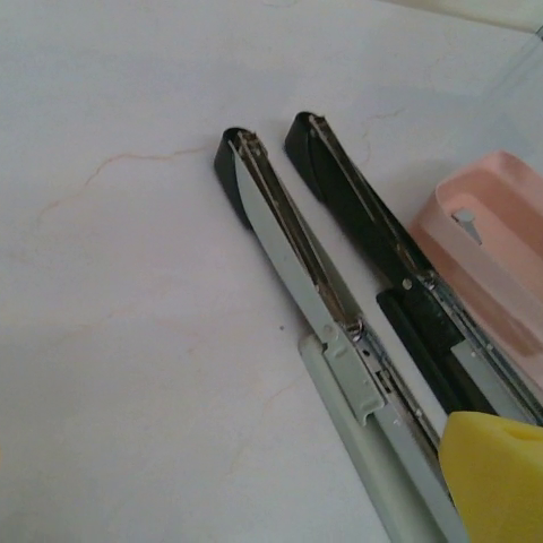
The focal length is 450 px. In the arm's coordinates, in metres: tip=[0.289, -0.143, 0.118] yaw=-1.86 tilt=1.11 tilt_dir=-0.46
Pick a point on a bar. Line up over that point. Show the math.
Bar: pixel (289, 242)
Spot straight below the gripper: (133, 510)
Offset right in the image ~ 0.065 m
Offset up in the image ~ 0.127 m
Image right, in the arm's axes = (cos(yaw), sin(yaw)) = (cos(-1.86), sin(-1.86)) = (-0.285, -0.958)
Image up, in the arm's axes = (-sin(yaw), cos(yaw)) = (0.958, -0.285)
Move = offset right * image right + offset up * image up = 0.065 * (-0.285, -0.958) + 0.127 * (0.958, -0.285) = (0.103, -0.098) m
Target = tip + move = (0.289, -0.143) + (0.103, -0.098) = (0.392, -0.241) m
Distance to move = sqrt(0.103**2 + (-0.098)**2) = 0.142 m
Already lined up (within 0.02 m)? 0.142 >= 0.02, so no
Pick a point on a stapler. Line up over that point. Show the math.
Stapler: pixel (362, 216)
Spot straight below the gripper: (133, 510)
Offset right in the image ~ 0.122 m
Offset up in the image ~ 0.166 m
Image right, in the arm's axes = (cos(yaw), sin(yaw)) = (cos(-1.86), sin(-1.86)) = (-0.285, -0.958)
Image up, in the arm's axes = (-sin(yaw), cos(yaw)) = (0.958, -0.285)
Move = offset right * image right + offset up * image up = 0.122 * (-0.285, -0.958) + 0.166 * (0.958, -0.285) = (0.124, -0.164) m
Target = tip + move = (0.289, -0.143) + (0.124, -0.164) = (0.413, -0.307) m
Distance to move = sqrt(0.124**2 + (-0.164)**2) = 0.206 m
Already lined up (within 0.02 m)? 0.206 >= 0.02, so no
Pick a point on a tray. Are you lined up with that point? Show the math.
Tray: pixel (503, 238)
Spot straight below the gripper: (133, 510)
Offset right in the image ~ 0.274 m
Offset up in the image ~ 0.202 m
Image right, in the arm's axes = (cos(yaw), sin(yaw)) = (cos(-1.86), sin(-1.86)) = (-0.285, -0.958)
Image up, in the arm's axes = (-sin(yaw), cos(yaw)) = (0.958, -0.285)
Move = offset right * image right + offset up * image up = 0.274 * (-0.285, -0.958) + 0.202 * (0.958, -0.285) = (0.115, -0.320) m
Target = tip + move = (0.289, -0.143) + (0.115, -0.320) = (0.404, -0.463) m
Distance to move = sqrt(0.115**2 + (-0.320)**2) = 0.340 m
Lined up (within 0.02 m)? 0.340 >= 0.02, so no
